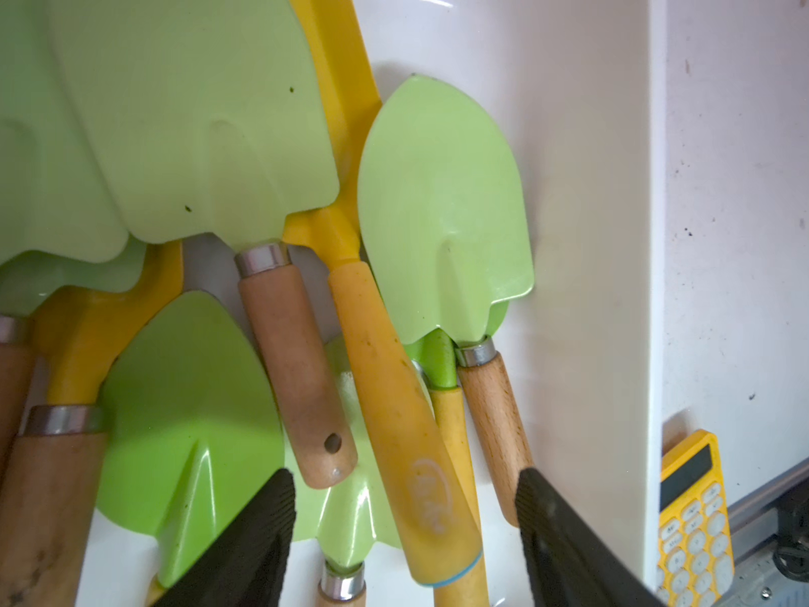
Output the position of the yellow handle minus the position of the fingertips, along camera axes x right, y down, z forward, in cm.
(-0.5, -2.1, 1.6)
